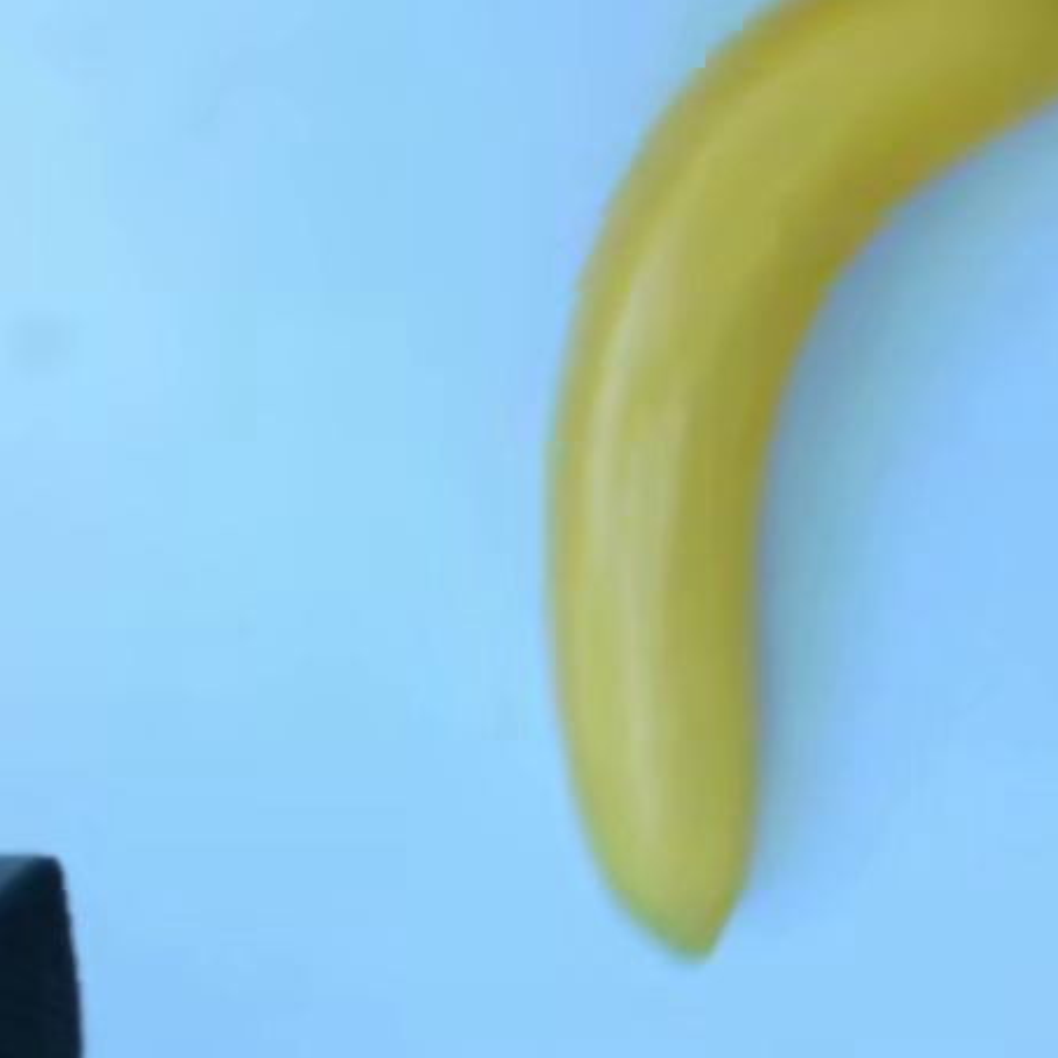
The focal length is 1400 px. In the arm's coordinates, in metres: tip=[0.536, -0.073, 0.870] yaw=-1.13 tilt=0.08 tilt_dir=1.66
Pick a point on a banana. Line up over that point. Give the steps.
Banana: at (844, 99)
Where the gripper would land: (628, 495)
Offset right in the picture ≈ 0.031 m
Offset up in the picture ≈ 0.061 m
Picture right, in the arm's axes = (cos(yaw), sin(yaw)) = (cos(-1.13), sin(-1.13)) = (0.427, -0.904)
Picture up, in the arm's axes = (-sin(yaw), cos(yaw)) = (0.904, 0.427)
Move = offset right · picture right + offset up · picture up = 0.031 · (0.427, -0.904) + 0.061 · (0.904, 0.427) = (0.068, -0.002) m
Goal = tip + move = (0.536, -0.073) + (0.068, -0.002) = (0.604, -0.075) m
Length of the move = √(0.068² + (-0.002)²) = 0.068 m
Lined up before the move (within 0.02 m)? 0.068 ≥ 0.02, so no
